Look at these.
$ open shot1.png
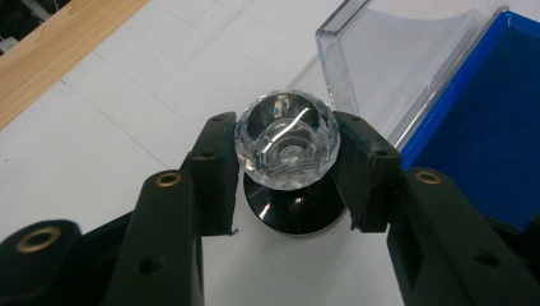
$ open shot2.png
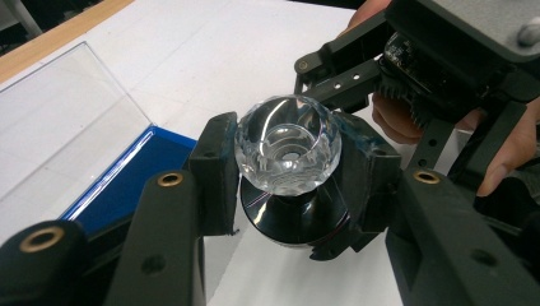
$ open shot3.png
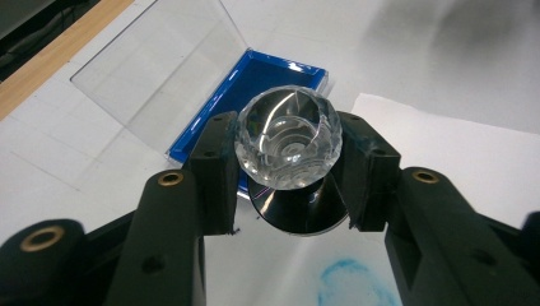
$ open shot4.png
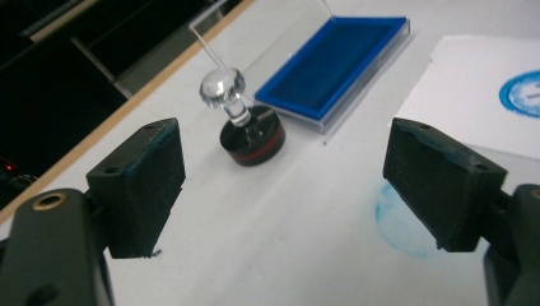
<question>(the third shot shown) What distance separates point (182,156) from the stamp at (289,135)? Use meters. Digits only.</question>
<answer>0.150</answer>
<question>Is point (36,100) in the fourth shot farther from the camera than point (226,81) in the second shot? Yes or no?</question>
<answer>Yes</answer>
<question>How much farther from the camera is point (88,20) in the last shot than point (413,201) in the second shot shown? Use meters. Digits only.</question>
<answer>0.919</answer>
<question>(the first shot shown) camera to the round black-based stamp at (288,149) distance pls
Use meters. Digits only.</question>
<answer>0.094</answer>
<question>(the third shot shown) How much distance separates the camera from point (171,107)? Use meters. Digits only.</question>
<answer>0.273</answer>
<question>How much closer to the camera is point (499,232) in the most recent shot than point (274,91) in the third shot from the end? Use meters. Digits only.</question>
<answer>0.245</answer>
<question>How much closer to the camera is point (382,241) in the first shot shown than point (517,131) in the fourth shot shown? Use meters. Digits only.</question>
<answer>0.024</answer>
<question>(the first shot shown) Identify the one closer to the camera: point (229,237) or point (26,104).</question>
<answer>point (229,237)</answer>
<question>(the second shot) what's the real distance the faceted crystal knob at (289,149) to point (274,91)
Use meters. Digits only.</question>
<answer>0.229</answer>
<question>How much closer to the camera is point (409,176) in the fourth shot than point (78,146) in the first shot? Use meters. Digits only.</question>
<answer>0.086</answer>
